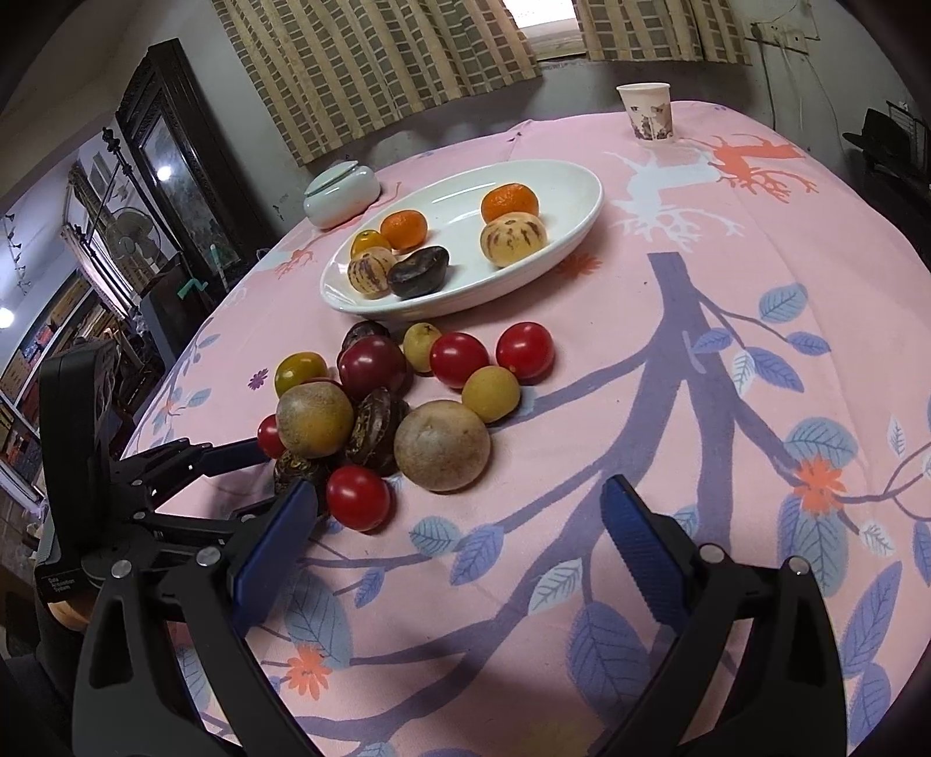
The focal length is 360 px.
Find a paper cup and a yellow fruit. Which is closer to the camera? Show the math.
Paper cup: at (647, 106), depth ≈ 29.2 cm
Yellow fruit: at (493, 390), depth ≈ 16.3 cm
Compare the depths: 16.3 < 29.2
Closer: yellow fruit
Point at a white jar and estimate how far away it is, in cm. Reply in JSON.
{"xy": [347, 187], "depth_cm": 49.9}
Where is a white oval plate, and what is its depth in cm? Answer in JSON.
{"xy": [570, 193], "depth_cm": 27.6}
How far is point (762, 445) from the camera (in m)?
0.108
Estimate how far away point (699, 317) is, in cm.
16.3
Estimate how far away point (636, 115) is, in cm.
31.4
